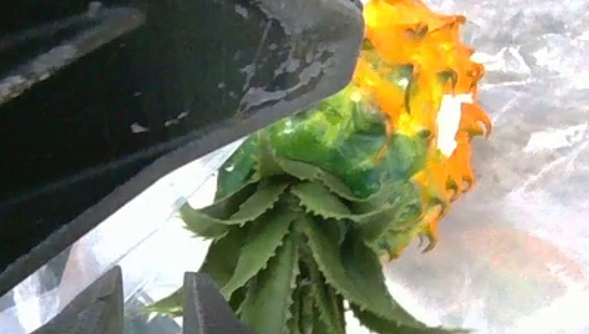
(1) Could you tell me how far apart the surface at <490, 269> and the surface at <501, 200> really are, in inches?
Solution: They're about 1.2 in apart.
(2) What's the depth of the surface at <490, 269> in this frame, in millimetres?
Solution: 290 mm.
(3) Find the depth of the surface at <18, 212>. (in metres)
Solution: Around 0.070 m.
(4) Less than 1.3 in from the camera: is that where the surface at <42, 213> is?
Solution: no
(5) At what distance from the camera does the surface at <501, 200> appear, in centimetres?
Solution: Maybe 29.1 cm.
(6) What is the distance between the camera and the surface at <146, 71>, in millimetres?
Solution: Maybe 65 mm.
